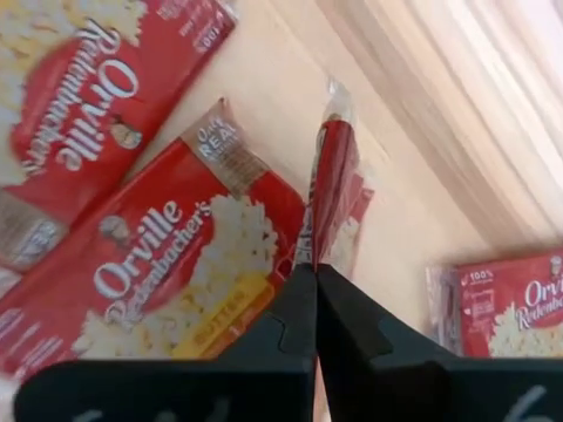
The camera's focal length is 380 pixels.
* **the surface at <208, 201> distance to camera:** 0.191 metres
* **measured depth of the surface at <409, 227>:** 0.247 metres
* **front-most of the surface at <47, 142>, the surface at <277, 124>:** The surface at <47, 142>
